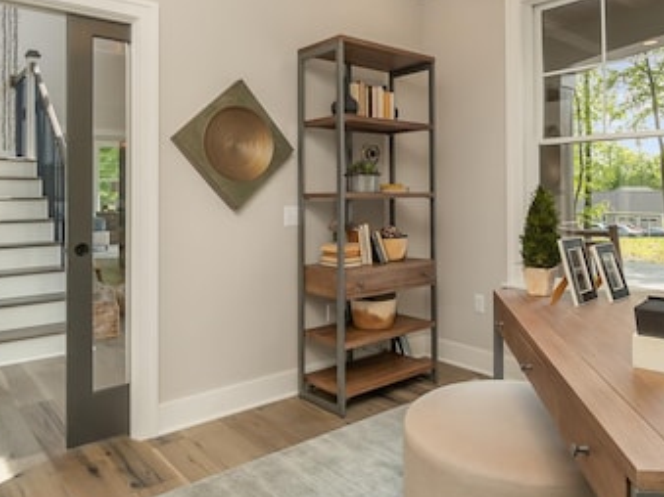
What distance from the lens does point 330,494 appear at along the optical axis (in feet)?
7.38

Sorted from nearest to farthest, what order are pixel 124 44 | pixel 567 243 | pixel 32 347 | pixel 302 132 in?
pixel 567 243 < pixel 124 44 < pixel 302 132 < pixel 32 347

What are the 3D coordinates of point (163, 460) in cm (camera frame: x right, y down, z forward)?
(-74, 94, 263)

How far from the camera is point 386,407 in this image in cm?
310

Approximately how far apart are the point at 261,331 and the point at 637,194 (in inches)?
89.4

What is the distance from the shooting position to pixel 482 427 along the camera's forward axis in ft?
5.69

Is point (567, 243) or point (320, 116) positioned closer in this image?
point (567, 243)

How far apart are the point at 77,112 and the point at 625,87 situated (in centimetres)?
288

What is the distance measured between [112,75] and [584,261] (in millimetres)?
2346

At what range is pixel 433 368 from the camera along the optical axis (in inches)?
135

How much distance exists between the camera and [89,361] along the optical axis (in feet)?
9.00

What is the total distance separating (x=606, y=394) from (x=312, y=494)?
1419 millimetres

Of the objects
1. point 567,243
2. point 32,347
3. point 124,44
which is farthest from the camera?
point 32,347

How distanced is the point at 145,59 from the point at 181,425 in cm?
186

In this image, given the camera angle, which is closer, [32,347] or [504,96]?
[504,96]

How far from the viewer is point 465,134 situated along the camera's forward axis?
3.55 meters

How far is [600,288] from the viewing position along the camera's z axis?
83.1 inches

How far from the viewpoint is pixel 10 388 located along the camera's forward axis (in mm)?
3598

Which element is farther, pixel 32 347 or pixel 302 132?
pixel 32 347

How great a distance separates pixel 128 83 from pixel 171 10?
438mm

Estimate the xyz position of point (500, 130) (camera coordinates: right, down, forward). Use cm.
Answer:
(110, -77, 332)

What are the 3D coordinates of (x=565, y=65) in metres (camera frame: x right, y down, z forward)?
(1.45, -1.14, 3.11)

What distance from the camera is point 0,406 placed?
3.32m
